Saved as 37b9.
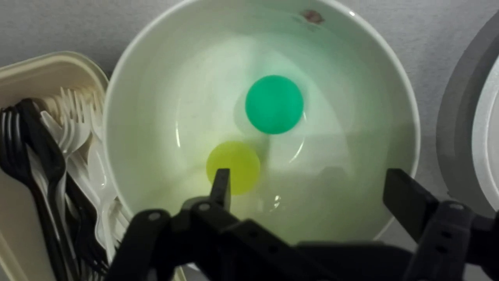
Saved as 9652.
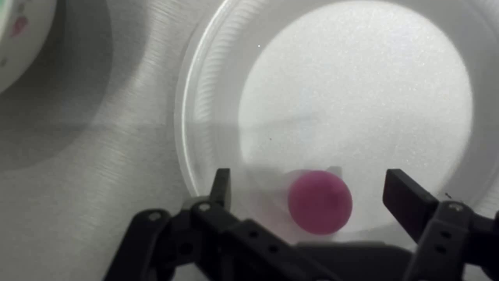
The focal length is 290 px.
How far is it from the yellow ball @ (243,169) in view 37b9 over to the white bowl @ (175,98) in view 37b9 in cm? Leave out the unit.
7.3

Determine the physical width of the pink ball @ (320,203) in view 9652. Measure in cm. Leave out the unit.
4.4

